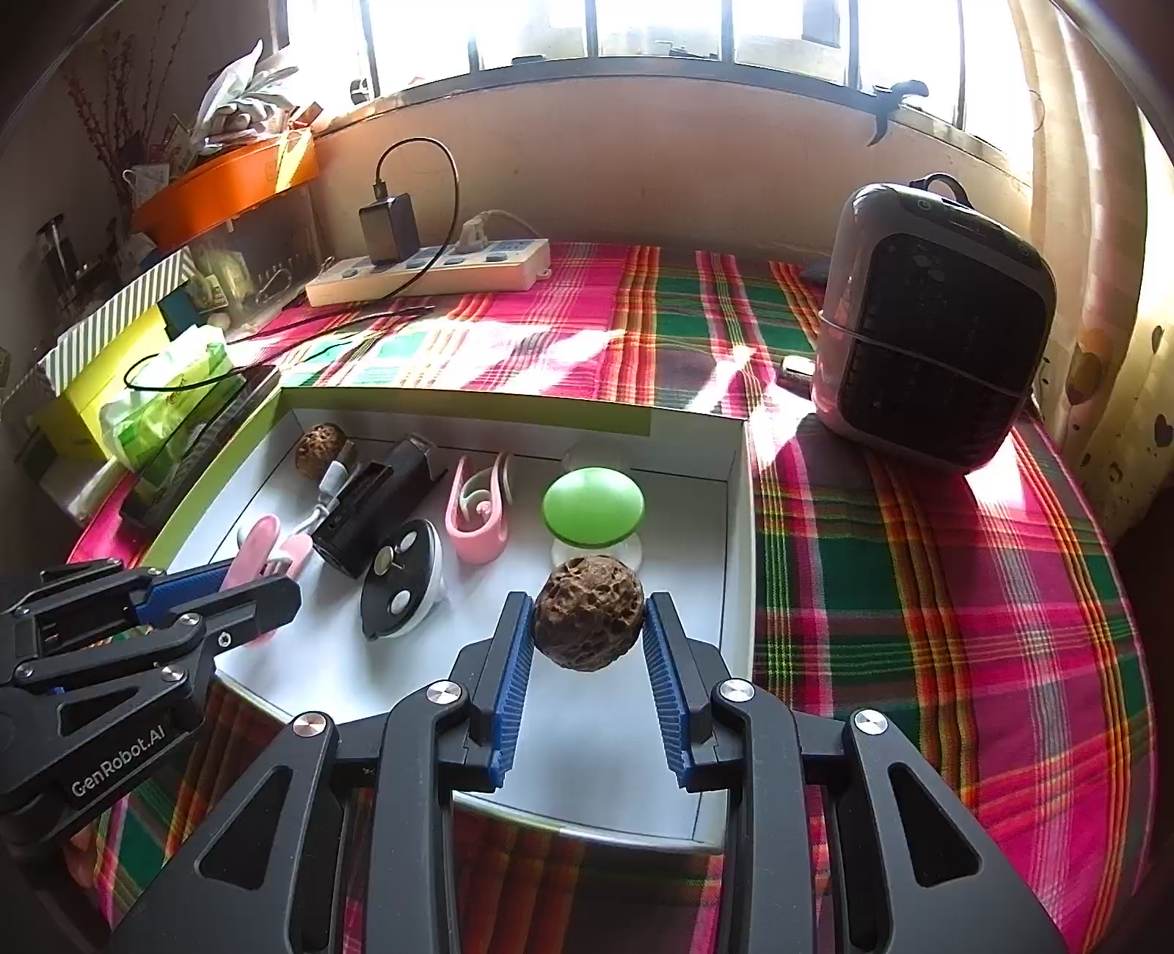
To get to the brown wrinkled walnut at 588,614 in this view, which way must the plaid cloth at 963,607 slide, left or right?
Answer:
left
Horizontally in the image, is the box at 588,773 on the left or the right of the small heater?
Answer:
left
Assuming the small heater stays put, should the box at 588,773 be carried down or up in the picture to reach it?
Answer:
up
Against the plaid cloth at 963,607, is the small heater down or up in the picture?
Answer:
up
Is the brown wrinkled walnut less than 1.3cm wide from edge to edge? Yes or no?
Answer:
no
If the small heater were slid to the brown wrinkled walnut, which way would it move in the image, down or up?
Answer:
down
